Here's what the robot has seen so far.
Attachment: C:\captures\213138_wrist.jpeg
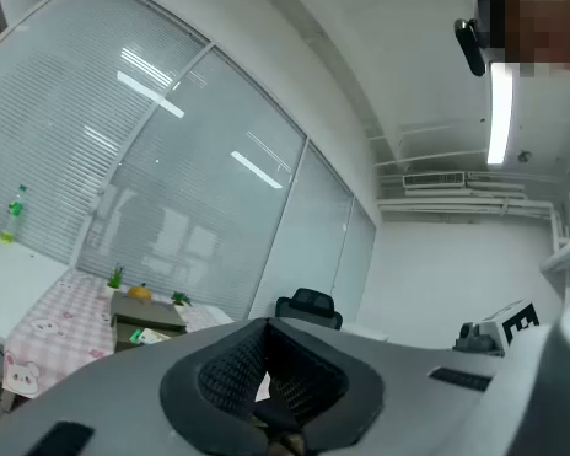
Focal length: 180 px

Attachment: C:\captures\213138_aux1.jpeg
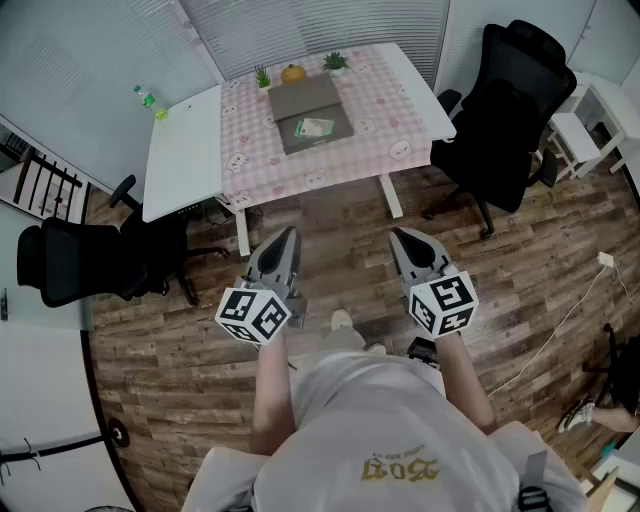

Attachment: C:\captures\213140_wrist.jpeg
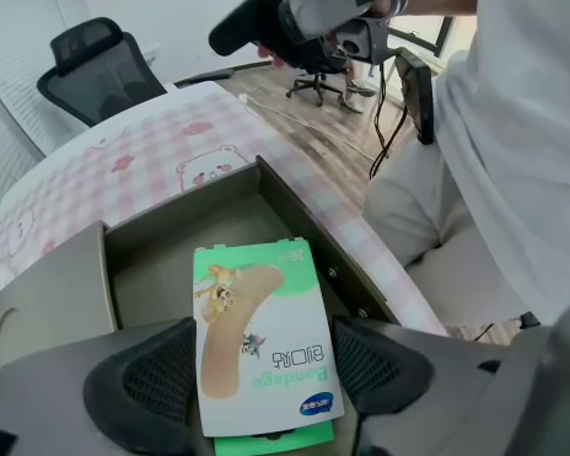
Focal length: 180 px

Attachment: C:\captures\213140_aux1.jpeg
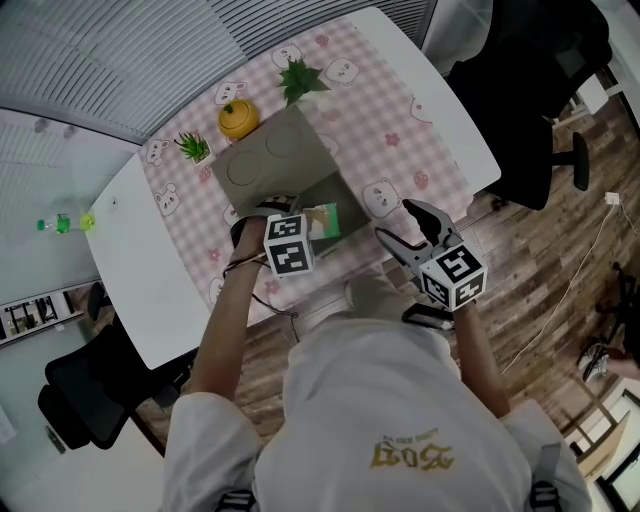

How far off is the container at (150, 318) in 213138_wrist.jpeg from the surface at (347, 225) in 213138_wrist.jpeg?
2.24m
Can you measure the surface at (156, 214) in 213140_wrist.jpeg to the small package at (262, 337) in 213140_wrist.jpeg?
0.11m
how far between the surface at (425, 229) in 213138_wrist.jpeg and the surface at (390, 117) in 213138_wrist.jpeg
1.89m
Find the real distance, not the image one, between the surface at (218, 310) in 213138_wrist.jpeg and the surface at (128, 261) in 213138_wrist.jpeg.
0.57m
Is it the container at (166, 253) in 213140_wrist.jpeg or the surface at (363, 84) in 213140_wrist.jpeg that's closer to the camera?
The container at (166, 253) in 213140_wrist.jpeg
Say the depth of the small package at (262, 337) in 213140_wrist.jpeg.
0.08m
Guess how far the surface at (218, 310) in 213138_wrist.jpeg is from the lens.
1.00m
